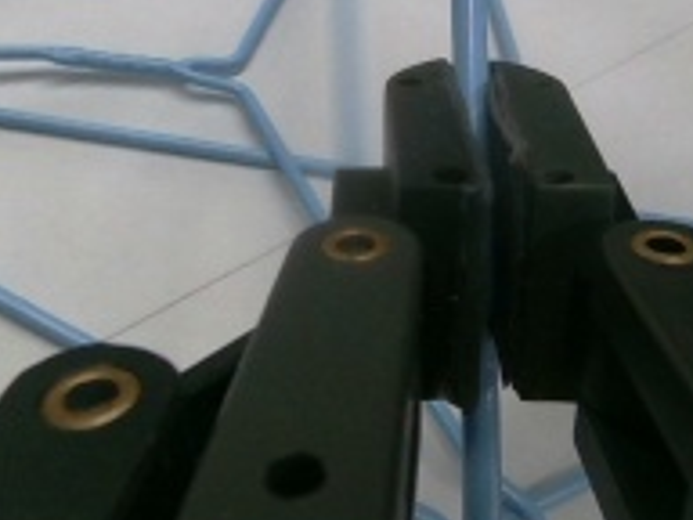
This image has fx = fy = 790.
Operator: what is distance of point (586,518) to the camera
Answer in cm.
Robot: 20.5 cm.
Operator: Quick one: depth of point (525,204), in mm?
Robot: 86 mm.
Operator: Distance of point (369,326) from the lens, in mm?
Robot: 69 mm.
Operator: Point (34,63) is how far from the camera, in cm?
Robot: 22.7 cm.
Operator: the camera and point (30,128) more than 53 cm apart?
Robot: No.
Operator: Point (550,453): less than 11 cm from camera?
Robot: No.
